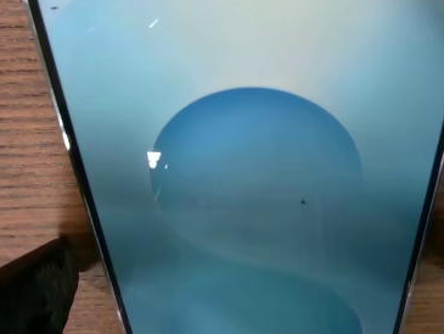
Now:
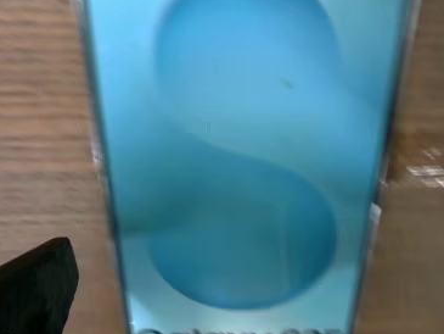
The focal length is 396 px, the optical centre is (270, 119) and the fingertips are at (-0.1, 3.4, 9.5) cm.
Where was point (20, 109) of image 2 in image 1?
[2, 201]
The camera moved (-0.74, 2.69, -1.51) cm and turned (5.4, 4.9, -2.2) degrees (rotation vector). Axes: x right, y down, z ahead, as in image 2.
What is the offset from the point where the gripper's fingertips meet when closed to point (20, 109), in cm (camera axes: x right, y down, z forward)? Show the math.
Same point in image 1: (2, 201)
Lens distortion: small
Corrected for the turn = (2, 201) rotated by (-5.4, -4.9, 2.2) degrees = (-62, 236)
Parallax in y = 236 - 109 = 127 px
Pixels from centre = 236 - 119 = 117 px
Depth = (focal length · move down - pixels from centre · move ahead) / parallax = (396 · 2.69 - 117 · (-1.51)) / 127 = (1065.24 - (-176.67)) / 127 = 1241.91 / 127 = 9.8 cm
Right of the camera = (x - centre x) · depth / focal length = (20 - 270) · 9.8 / 396 = -6.2 cm
Down from the camera = (y - centre y) · depth / focal length = (109 - 119) · 9.8 / 396 = -0.2 cm
Offset = (right, down, depth) - fingertips = (-6.2, -0.2, 9.8) - (-0.1, 3.4, 9.5) = (-6.1, -3.6, 0.3) cm
Is that point where the fingertips would close? no
